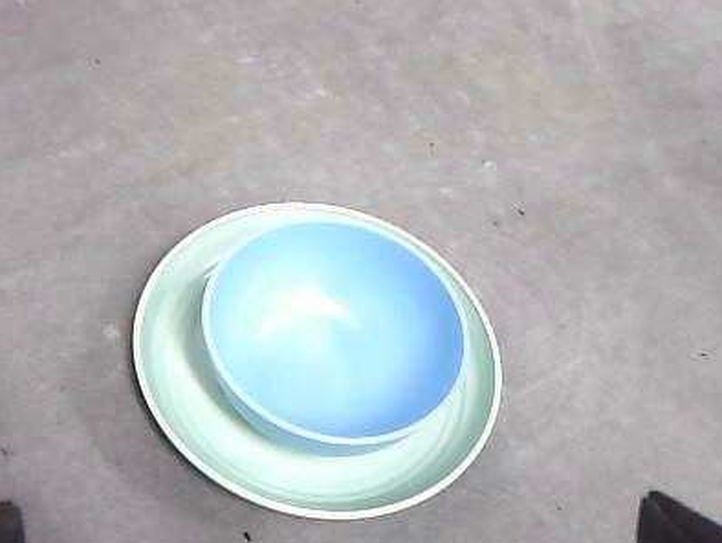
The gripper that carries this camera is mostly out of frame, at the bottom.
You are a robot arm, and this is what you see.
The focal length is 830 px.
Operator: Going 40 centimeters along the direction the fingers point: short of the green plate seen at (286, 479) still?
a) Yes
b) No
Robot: b)
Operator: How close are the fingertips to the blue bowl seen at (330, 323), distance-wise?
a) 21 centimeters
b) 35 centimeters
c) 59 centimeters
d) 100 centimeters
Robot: b)
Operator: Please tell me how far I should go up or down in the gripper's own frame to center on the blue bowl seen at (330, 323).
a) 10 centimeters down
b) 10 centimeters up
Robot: a)
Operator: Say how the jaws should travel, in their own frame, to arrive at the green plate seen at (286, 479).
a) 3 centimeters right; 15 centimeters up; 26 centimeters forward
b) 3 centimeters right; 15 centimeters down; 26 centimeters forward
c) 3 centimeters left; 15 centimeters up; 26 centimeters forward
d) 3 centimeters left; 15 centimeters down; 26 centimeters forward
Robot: d)
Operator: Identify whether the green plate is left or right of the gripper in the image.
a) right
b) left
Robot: b)
